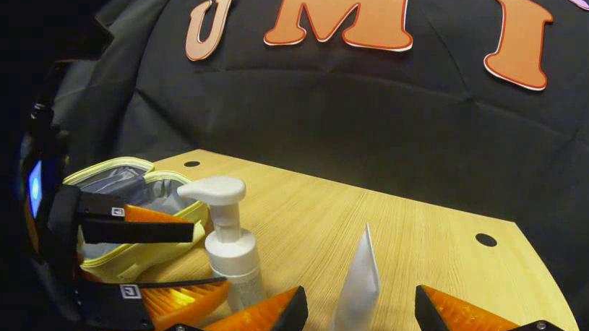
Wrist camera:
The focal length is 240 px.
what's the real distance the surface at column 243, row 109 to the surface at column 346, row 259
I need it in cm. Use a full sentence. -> The direct distance between the surface at column 243, row 109 and the surface at column 346, row 259 works out to 52.7 cm.
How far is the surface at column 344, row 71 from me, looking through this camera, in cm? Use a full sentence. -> The surface at column 344, row 71 lies at roughly 47.2 cm from the camera.
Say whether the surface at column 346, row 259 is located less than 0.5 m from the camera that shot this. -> Yes.
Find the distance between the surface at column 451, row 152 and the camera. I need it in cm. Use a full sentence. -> The z-distance from the camera to the surface at column 451, row 152 is 42.5 cm.
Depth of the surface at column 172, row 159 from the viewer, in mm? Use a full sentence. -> The distance from the camera to the surface at column 172, row 159 is 740 mm.
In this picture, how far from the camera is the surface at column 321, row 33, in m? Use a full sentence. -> The surface at column 321, row 33 appears at a camera distance of 0.458 m.
